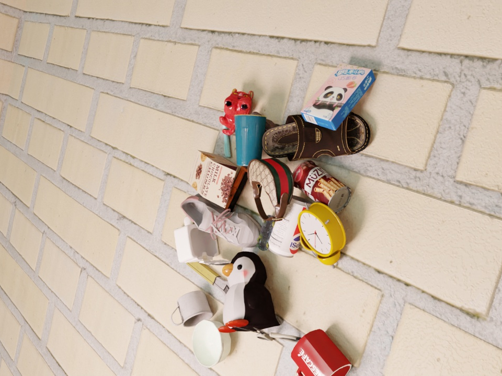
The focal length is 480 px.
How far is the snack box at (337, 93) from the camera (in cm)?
102.0
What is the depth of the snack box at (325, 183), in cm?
104.8
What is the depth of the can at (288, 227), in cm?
109.6
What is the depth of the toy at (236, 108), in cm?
127.3
